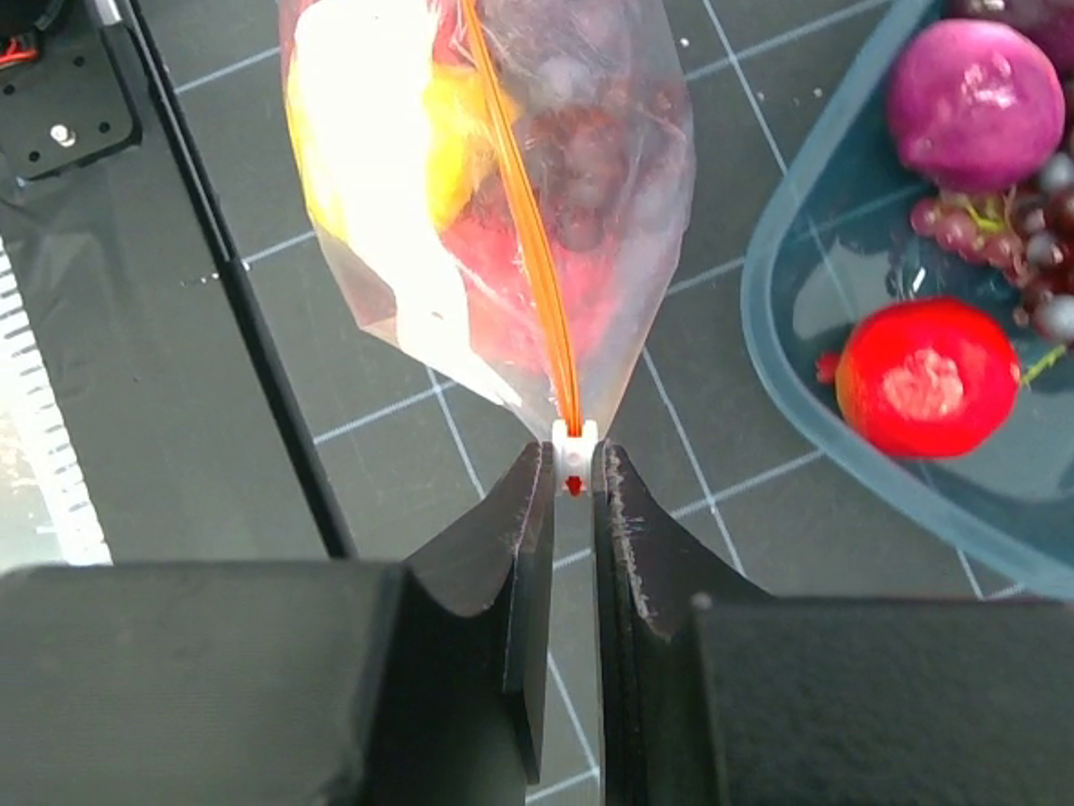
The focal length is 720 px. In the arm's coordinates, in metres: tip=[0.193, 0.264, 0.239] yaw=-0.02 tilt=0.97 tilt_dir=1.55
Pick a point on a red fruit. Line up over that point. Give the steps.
Red fruit: at (925, 376)
Going straight down, the gripper lands at: (573, 453)
Gap right in the image ≈ 0.146 m
Gap up in the image ≈ 0.030 m
Image right, in the arm's axes = (cos(yaw), sin(yaw)) = (cos(-0.02), sin(-0.02)) = (1.000, -0.020)
Image up, in the arm's axes = (-sin(yaw), cos(yaw)) = (0.020, 1.000)
Move = gap right × image right + gap up × image up = 0.146 × (1.000, -0.020) + 0.030 × (0.020, 1.000) = (0.147, 0.027) m
Goal = tip + move = (0.193, 0.264) + (0.147, 0.027) = (0.340, 0.291) m
Distance to move = √(0.147² + 0.027²) = 0.149 m
Lined up to begin with (within 0.02 m)? 0.149 ≥ 0.02, so no
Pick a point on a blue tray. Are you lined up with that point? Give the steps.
Blue tray: at (1054, 504)
Going straight down, the gripper lands at: (573, 453)
Gap right in the image ≈ 0.247 m
Gap up in the image ≈ -0.030 m
Image right, in the arm's axes = (cos(yaw), sin(yaw)) = (cos(-0.02), sin(-0.02)) = (1.000, -0.020)
Image up, in the arm's axes = (-sin(yaw), cos(yaw)) = (0.020, 1.000)
Move = gap right × image right + gap up × image up = 0.247 × (1.000, -0.020) + (-0.030) × (0.020, 1.000) = (0.246, -0.035) m
Goal = tip + move = (0.193, 0.264) + (0.246, -0.035) = (0.439, 0.229) m
Distance to move = √(0.246² + (-0.035)²) = 0.248 m
Lined up (within 0.02 m)? 0.248 ≥ 0.02, so no
